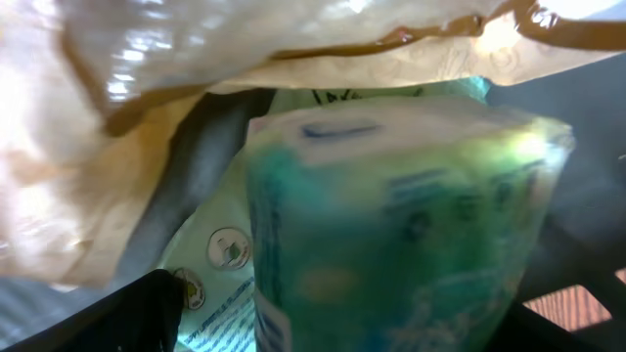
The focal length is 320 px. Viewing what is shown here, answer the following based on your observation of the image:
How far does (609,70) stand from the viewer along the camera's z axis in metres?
0.09

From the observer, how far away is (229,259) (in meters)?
0.09

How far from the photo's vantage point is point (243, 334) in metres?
0.09

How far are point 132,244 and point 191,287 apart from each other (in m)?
0.04

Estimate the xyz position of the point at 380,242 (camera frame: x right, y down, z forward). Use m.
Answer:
(0.011, 0.011, 0.054)

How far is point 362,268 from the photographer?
5.6 centimetres

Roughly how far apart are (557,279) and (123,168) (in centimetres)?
13.9

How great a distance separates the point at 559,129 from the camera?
0.10m

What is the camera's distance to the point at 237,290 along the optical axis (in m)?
0.09

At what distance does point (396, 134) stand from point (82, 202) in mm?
64

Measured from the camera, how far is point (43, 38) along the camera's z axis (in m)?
0.04

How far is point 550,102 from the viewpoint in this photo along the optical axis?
98 mm

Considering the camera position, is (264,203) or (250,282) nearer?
(264,203)

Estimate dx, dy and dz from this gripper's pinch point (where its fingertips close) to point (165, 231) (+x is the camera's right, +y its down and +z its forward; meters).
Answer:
(-0.054, -0.014, 0.021)

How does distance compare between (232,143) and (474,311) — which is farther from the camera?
(232,143)

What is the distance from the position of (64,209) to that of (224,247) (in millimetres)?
36

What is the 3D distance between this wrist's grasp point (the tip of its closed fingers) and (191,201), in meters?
0.05

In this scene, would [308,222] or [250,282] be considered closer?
[308,222]

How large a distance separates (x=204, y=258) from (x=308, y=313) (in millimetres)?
39

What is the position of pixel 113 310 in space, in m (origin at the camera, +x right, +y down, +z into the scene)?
(-0.044, 0.029, 0.069)

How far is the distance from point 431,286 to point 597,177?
9.4 cm

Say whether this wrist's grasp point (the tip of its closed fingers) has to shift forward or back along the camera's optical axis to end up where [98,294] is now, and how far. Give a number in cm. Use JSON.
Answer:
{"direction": "forward", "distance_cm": 3.0}

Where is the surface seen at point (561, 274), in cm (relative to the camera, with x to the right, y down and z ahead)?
(8.8, 3.5, 11.2)

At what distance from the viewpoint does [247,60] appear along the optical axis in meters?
0.05

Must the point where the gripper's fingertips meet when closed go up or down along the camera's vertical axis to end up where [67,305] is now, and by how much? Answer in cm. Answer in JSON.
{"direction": "down", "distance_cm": 1.8}
